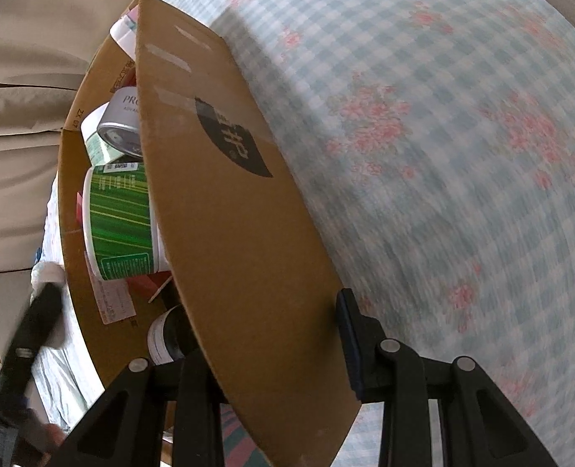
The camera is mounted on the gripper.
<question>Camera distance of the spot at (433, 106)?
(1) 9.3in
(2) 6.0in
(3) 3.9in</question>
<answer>(2)</answer>
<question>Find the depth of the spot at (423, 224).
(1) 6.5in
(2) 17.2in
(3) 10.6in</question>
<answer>(1)</answer>
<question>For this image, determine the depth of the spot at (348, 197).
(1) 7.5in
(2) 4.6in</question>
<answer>(1)</answer>
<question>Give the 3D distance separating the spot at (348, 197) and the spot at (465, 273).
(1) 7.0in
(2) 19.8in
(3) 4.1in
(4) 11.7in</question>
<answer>(3)</answer>
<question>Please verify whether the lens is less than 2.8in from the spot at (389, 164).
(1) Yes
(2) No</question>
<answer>(2)</answer>
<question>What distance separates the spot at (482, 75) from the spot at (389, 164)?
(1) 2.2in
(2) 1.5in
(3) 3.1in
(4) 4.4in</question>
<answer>(4)</answer>
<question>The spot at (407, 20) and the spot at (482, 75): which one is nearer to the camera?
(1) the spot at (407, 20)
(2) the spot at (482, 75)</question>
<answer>(2)</answer>
